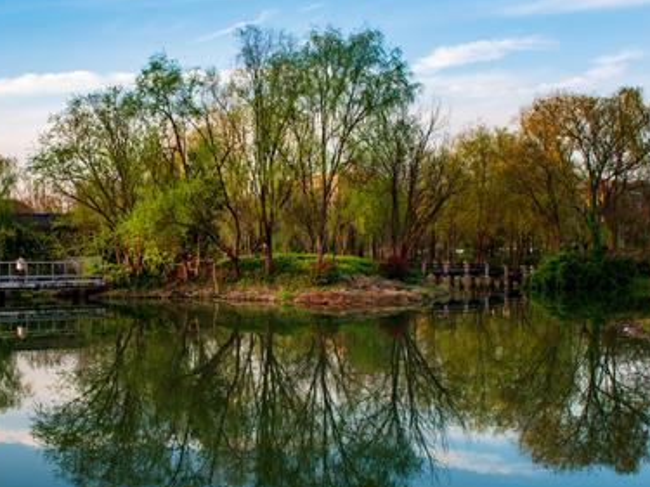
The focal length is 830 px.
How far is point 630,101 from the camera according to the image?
166ft

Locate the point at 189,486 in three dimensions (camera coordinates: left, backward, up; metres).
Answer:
(1.62, -9.71, -2.91)

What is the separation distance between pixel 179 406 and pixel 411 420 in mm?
4128

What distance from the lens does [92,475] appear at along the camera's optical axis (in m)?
10.1

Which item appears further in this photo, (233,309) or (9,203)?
(9,203)

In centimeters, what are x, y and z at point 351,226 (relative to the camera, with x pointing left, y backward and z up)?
(-202, -6642, 135)

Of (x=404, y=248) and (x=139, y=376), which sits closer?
(x=139, y=376)

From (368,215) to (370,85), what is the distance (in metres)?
16.0

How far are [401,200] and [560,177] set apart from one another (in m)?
9.84

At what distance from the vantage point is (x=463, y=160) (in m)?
57.5

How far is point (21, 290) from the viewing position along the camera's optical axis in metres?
48.7

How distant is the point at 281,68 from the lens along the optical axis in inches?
1708

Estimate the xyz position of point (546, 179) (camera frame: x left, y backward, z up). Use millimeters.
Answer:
(-13365, -51884, 3836)

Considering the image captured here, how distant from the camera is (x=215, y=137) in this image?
47.6 m

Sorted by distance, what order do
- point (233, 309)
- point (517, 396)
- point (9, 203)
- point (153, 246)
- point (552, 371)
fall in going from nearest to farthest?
point (517, 396)
point (552, 371)
point (233, 309)
point (153, 246)
point (9, 203)

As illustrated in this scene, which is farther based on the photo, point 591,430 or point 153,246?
point 153,246

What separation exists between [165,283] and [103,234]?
4804 mm

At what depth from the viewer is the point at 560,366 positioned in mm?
19617

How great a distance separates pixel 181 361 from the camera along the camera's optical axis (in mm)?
20566

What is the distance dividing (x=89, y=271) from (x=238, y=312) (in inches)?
654

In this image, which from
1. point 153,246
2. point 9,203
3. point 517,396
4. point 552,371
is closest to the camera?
point 517,396

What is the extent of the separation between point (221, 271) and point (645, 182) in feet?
91.0

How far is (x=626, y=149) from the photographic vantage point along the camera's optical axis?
166 ft
